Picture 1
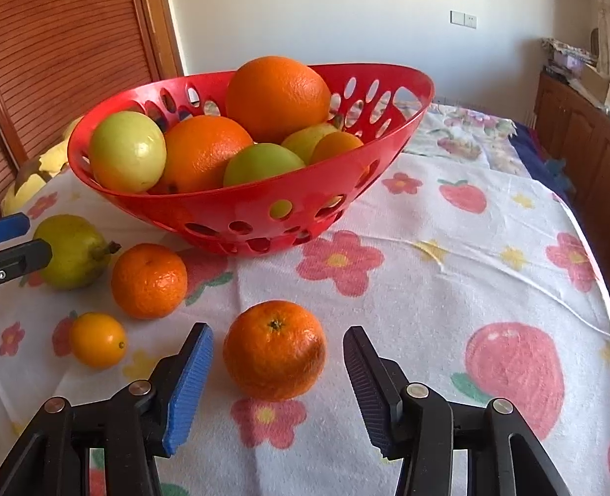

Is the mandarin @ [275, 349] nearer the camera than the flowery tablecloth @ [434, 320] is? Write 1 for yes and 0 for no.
1

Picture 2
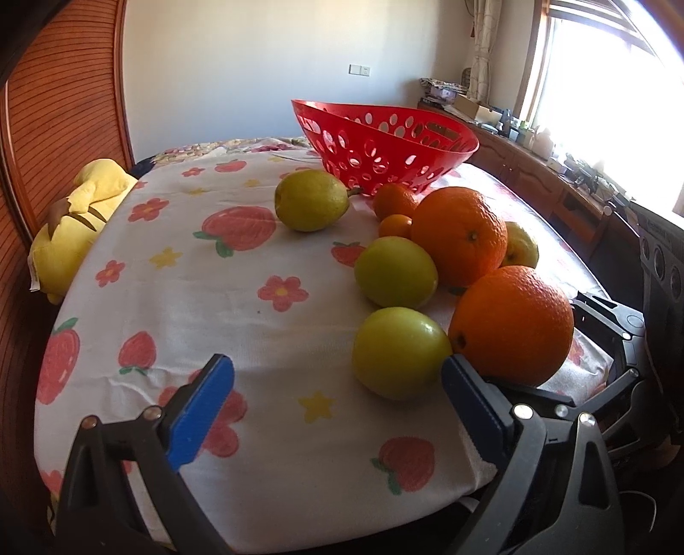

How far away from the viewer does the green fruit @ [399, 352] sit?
11.9 centimeters.

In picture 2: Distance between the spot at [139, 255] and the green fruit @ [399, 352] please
24.2 centimeters.

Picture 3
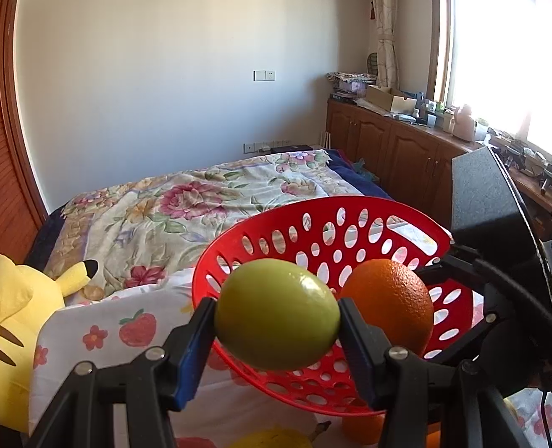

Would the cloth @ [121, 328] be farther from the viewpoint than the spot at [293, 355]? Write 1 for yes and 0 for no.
1

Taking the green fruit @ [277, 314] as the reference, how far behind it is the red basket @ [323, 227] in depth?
21.9 centimeters.

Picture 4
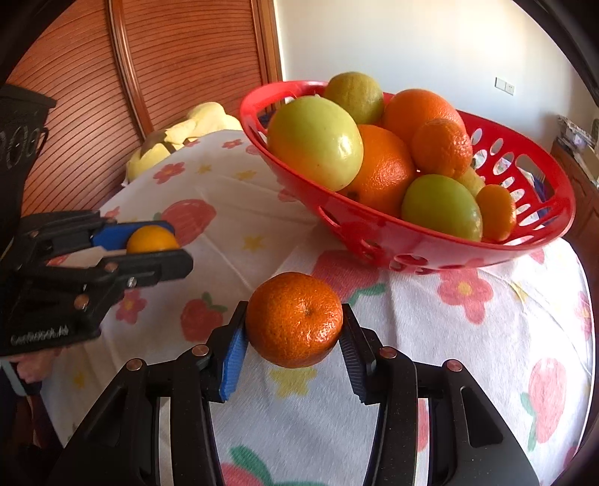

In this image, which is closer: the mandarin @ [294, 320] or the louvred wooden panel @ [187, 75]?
The mandarin.

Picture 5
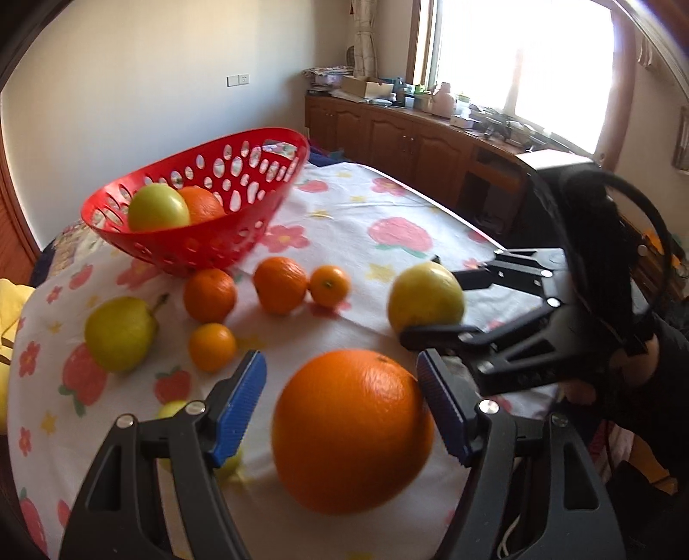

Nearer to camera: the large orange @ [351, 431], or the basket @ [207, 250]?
The large orange.

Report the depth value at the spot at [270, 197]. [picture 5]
18.9 centimeters.

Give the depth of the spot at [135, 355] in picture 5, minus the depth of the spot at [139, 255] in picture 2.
-4.8 centimeters.

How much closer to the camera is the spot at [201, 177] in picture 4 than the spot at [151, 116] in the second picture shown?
106.1 centimeters.

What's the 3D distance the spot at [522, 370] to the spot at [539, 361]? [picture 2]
1.1 centimeters.

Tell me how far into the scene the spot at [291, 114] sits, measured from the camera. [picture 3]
202.3 centimeters.

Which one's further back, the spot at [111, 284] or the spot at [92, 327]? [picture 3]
The spot at [111, 284].

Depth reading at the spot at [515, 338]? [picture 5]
12.3 centimeters.

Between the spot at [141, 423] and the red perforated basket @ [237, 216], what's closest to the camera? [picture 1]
The spot at [141, 423].

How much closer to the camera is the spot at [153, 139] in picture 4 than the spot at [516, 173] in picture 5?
50.3 centimeters.

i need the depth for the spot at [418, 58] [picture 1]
155.3 centimeters.

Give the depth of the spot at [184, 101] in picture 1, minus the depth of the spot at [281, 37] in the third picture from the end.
-134.8 centimeters.

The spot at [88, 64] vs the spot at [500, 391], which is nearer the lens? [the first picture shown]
The spot at [500, 391].

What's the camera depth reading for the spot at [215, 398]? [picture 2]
8.8 centimeters.

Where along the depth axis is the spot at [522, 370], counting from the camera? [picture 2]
10.4 centimeters.

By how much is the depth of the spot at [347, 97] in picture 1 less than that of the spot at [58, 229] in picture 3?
52.8 centimeters.

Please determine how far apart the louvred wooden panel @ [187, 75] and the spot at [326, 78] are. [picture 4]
146.7 centimeters.

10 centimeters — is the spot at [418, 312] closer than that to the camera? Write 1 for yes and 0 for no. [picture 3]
0

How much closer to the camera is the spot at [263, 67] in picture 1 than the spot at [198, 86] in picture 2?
111.9 centimeters.

